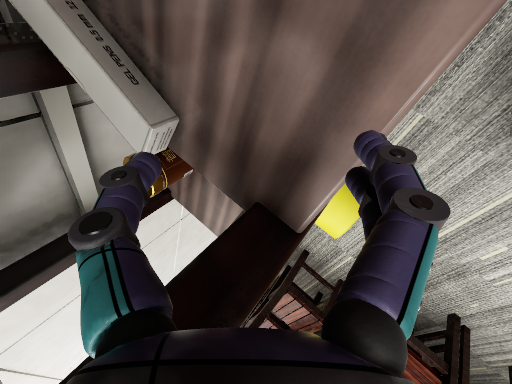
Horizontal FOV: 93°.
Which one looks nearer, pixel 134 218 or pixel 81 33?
pixel 134 218

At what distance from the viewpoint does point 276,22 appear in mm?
114

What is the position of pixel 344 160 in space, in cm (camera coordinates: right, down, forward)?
(4.7, -1.7, 12.9)

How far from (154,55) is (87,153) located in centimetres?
34.2

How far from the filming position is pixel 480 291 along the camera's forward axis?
1.338m

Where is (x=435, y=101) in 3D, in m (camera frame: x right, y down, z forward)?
(0.764, -0.385, 1.036)

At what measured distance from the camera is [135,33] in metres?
0.172

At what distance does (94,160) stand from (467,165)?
54.91 inches

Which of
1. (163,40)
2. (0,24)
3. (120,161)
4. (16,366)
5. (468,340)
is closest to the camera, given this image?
(163,40)

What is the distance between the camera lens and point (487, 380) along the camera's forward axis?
5.293 feet

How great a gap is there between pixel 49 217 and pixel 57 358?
766 millimetres

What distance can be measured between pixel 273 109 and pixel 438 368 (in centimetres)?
177.7

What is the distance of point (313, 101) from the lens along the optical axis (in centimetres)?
12.3

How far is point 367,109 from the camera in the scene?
110 millimetres

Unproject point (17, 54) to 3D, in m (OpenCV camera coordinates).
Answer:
(-0.213, -0.123, 0.218)

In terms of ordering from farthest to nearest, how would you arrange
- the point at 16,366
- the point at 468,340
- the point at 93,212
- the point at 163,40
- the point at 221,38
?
1. the point at 468,340
2. the point at 16,366
3. the point at 163,40
4. the point at 221,38
5. the point at 93,212

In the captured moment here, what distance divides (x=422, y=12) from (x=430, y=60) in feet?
0.053

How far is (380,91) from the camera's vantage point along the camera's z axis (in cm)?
10.4

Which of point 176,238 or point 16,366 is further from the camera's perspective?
point 176,238

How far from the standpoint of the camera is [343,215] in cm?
123.3

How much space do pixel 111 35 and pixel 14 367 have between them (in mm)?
970

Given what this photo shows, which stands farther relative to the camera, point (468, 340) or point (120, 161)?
point (468, 340)

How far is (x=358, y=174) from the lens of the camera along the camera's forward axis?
0.301 ft
